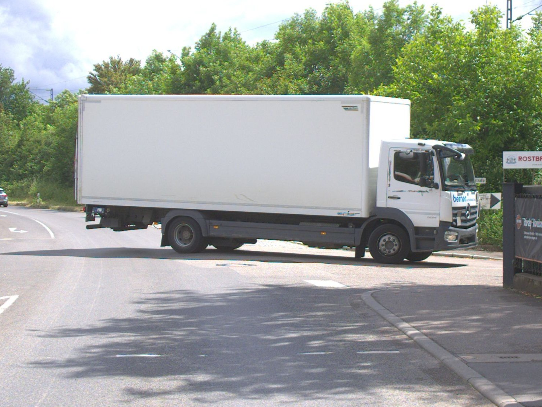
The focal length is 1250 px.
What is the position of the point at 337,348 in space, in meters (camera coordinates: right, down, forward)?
(0.61, 1.31, 11.34)

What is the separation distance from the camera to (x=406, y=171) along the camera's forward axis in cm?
2708

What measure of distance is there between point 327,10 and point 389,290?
33.5m

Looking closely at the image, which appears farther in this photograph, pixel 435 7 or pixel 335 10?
pixel 335 10

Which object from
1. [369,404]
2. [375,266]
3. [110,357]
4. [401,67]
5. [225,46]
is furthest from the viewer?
[225,46]

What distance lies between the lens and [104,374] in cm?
986

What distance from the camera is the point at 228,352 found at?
36.7 ft

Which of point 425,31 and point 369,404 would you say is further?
point 425,31

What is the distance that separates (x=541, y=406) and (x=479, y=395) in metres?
0.82

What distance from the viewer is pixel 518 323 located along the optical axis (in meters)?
12.8

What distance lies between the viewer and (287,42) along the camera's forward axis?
55.7 meters

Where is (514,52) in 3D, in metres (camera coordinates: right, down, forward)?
(7.13, -4.38, 36.63)

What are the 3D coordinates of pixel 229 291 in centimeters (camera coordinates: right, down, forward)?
(-59, 123, 1771)

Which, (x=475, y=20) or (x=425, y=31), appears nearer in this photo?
(x=475, y=20)

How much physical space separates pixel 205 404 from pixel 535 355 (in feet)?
11.2

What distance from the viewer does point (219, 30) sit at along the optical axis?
208ft

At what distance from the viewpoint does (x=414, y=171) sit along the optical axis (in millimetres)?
27365

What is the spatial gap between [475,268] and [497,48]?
11.0 meters

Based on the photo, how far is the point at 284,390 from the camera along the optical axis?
9194 mm

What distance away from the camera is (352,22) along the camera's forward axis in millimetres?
48974

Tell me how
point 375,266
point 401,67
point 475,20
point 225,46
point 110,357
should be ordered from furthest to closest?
point 225,46 > point 401,67 > point 475,20 > point 375,266 > point 110,357

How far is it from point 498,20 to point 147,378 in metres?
27.1

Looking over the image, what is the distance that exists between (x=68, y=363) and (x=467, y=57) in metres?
25.9
